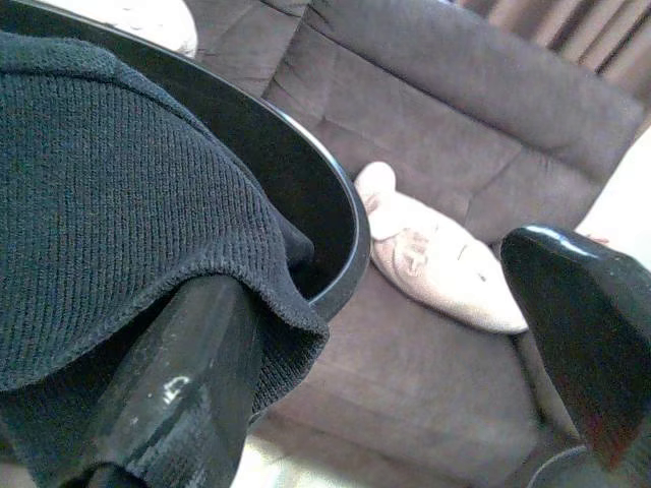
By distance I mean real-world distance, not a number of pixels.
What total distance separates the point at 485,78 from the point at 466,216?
33.2 centimetres

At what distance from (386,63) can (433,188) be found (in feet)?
1.047

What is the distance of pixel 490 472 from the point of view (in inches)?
28.43

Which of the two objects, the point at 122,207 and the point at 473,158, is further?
the point at 473,158

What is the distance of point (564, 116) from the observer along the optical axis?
1006 mm

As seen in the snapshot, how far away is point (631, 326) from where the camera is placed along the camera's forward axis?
0.201 feet

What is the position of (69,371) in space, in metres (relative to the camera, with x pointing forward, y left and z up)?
(0.085, 0.053, -0.027)

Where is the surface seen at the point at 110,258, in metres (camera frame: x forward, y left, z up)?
(0.093, 0.049, -0.004)

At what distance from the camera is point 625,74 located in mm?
1033

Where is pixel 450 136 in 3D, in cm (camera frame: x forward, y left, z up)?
(100.1, -30.5, 25.2)

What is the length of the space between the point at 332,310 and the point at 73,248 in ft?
0.313

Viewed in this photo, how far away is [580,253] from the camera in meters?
0.074

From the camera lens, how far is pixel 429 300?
735mm

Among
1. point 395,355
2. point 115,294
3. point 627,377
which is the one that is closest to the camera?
point 627,377

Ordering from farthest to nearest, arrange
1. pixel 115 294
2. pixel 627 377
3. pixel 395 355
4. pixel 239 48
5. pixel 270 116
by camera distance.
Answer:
pixel 239 48, pixel 395 355, pixel 270 116, pixel 115 294, pixel 627 377

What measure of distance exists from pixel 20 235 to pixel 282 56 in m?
0.975

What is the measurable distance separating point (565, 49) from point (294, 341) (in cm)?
121.6

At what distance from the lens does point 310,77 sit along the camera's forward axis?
0.963m

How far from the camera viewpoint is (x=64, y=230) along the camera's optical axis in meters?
0.095

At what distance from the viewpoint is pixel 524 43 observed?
0.979 metres

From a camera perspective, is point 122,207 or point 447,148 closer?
point 122,207

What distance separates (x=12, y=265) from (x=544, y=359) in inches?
4.60

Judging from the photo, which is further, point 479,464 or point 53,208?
point 479,464
